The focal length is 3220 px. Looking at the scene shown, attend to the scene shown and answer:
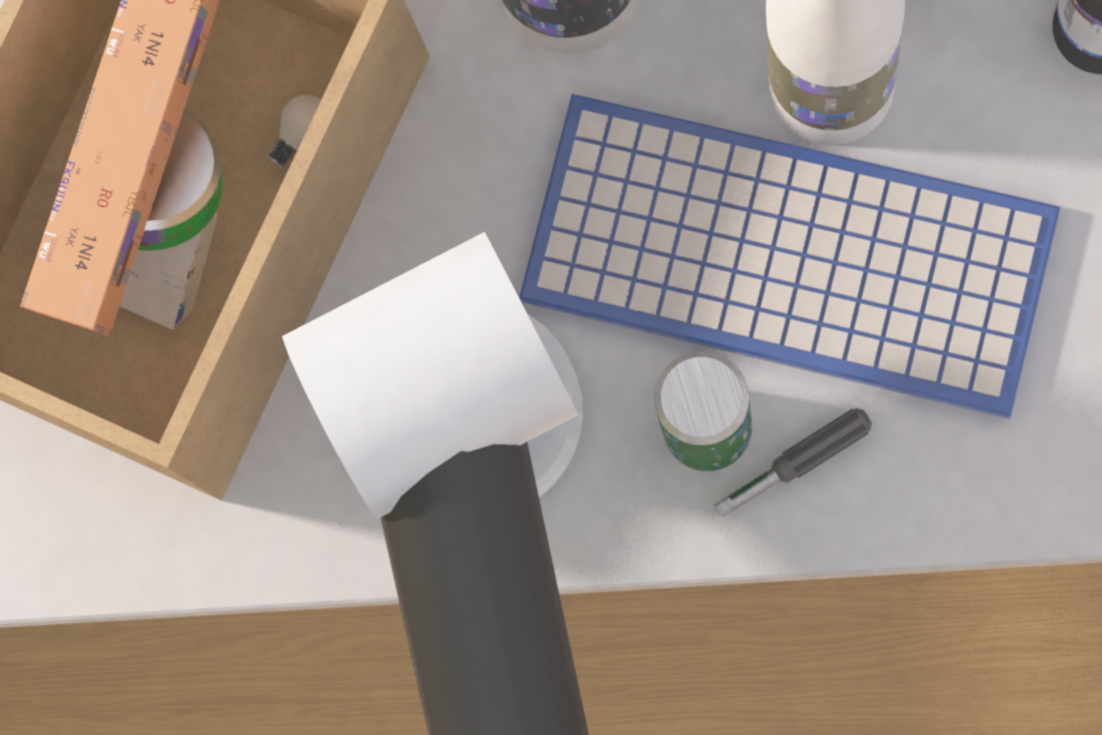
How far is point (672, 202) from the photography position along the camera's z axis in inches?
75.86

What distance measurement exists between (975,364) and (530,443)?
26.7 cm

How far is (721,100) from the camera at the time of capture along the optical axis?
1.951m

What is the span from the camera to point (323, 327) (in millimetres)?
1485

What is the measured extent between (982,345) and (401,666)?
867 mm

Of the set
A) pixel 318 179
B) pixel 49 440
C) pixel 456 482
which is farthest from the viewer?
pixel 49 440

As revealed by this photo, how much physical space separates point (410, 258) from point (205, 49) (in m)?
0.183

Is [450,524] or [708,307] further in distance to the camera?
[708,307]

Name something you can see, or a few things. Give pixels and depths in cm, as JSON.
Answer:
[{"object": "bulb", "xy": [294, 127], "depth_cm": 193.6}, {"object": "keyboard", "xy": [790, 255], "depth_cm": 191.7}]

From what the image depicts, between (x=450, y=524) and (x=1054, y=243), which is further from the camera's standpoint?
(x=1054, y=243)

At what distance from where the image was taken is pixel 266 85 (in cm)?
197.1

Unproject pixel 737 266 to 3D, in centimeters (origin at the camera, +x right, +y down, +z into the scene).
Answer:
(11.1, -6.0, 192.1)

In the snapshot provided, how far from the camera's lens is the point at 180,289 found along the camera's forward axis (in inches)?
75.43

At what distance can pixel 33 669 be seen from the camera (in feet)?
8.732

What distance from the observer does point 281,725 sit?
2639 millimetres

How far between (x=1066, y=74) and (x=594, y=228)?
300 mm

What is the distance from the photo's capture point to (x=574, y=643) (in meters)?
2.631

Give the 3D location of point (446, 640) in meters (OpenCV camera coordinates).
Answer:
(-0.049, 0.127, 1.499)
